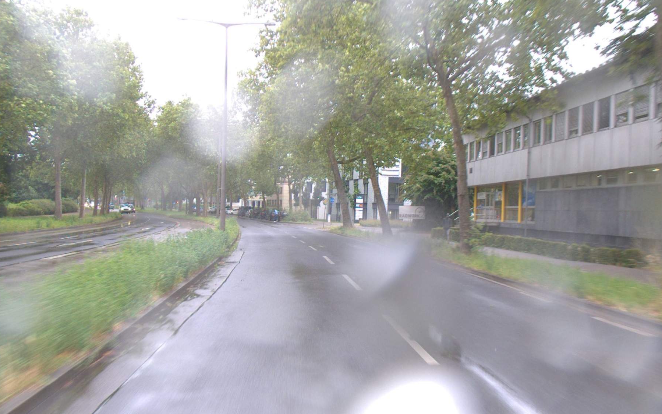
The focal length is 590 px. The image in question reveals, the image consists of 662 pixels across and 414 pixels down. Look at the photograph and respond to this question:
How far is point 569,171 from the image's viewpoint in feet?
107

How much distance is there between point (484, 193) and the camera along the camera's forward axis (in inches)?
1891

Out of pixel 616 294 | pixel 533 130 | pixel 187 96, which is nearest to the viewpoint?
pixel 616 294

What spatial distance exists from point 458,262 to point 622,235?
14280 millimetres

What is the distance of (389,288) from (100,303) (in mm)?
7514

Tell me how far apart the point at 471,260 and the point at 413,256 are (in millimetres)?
4376

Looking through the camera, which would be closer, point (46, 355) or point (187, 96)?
point (46, 355)

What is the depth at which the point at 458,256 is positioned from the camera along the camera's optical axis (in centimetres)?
1884

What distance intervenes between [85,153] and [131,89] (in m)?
12.4

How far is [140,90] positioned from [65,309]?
4743 cm

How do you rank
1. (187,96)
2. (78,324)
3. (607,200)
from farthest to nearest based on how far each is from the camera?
(187,96)
(607,200)
(78,324)

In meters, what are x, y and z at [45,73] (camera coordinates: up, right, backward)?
(7.71, -17.33, -36.06)

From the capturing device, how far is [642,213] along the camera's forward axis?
2688 cm

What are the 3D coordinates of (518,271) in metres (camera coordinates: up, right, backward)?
(-1.48, 4.54, -14.38)

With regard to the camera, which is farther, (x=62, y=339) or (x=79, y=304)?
(x=79, y=304)

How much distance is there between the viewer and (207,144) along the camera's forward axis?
71.4m

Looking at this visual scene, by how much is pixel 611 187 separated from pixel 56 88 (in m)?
28.8

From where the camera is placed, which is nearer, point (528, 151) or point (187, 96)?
point (528, 151)

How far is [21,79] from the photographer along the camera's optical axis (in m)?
33.1

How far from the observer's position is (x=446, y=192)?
186 feet

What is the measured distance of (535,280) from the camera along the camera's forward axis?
13.1 metres

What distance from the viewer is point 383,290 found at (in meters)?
12.2

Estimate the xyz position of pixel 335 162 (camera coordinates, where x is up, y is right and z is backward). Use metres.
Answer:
(3.40, 0.35, -47.40)
